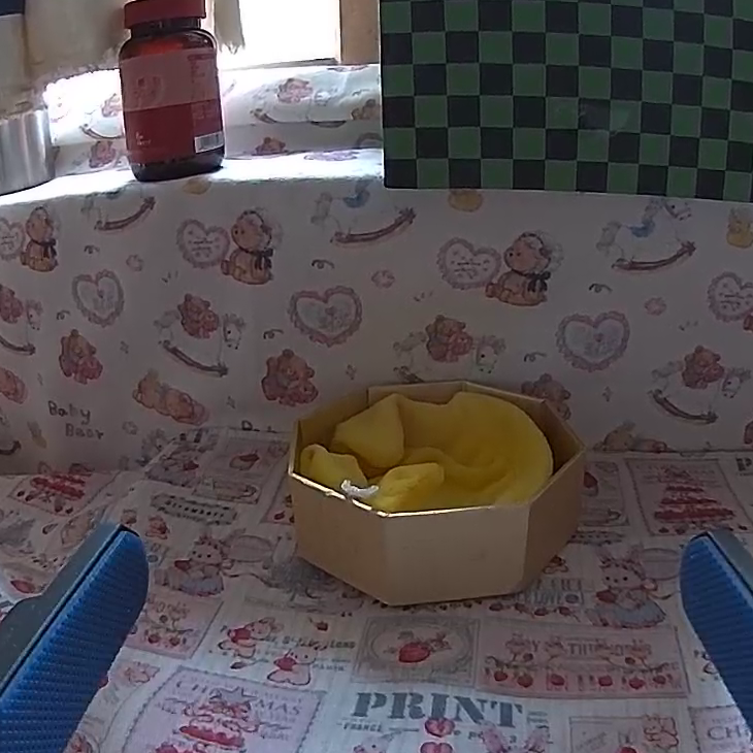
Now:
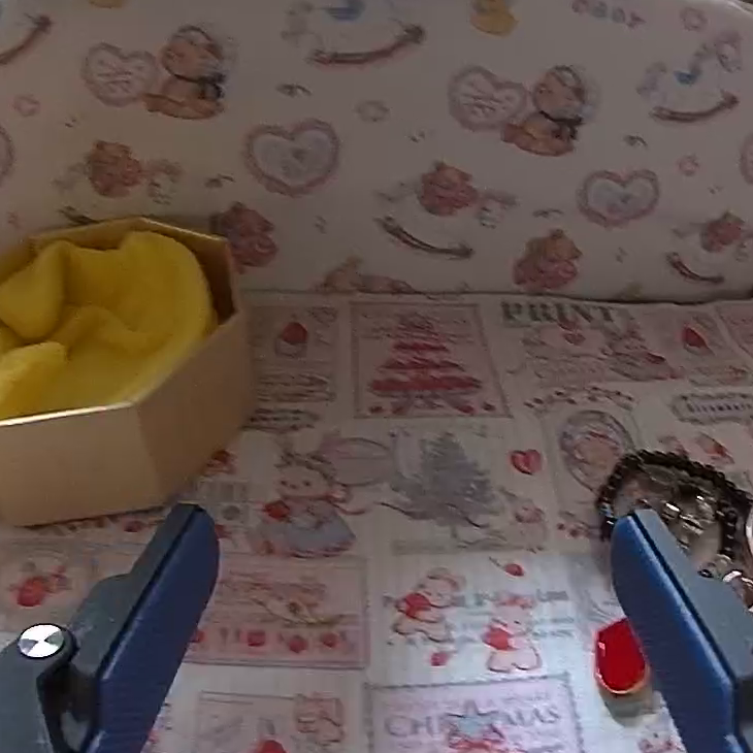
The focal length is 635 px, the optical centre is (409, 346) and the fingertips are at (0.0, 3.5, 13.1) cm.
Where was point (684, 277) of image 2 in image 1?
out of view
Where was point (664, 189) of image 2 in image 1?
out of view
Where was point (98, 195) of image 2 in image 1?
[431, 359]
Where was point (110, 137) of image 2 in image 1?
[450, 313]
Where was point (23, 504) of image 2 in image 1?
[405, 587]
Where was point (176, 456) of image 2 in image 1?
[536, 555]
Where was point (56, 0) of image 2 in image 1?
[424, 198]
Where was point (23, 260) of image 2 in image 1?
[361, 405]
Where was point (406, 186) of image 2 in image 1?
[674, 365]
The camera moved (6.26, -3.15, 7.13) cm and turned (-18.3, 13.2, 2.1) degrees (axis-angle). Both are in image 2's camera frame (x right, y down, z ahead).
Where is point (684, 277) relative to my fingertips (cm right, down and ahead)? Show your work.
Same point in image 1: out of view, so can't triangulate
Estimated depth ≈ 28.6 cm
Right of the camera ≈ 13.4 cm
Down from the camera ≈ -3.3 cm
From the fingertips = (right, down, depth) - fingertips = (13.4, -3.3, 28.6) - (0.0, 3.5, 13.1) = (13.4, -6.8, 15.5) cm
Would closing now pinch that exact spot? no
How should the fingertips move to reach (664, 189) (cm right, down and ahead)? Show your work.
Same point in image 1: out of view, so can't triangulate
Estimated depth ≈ 24.8 cm
Right of the camera ≈ 10.9 cm
Down from the camera ≈ -6.7 cm
From the fingertips = (right, down, depth) - fingertips = (10.9, -6.7, 24.8) - (0.0, 3.5, 13.1) = (10.9, -10.2, 11.7) cm
Would closing now pinch that exact spot? no
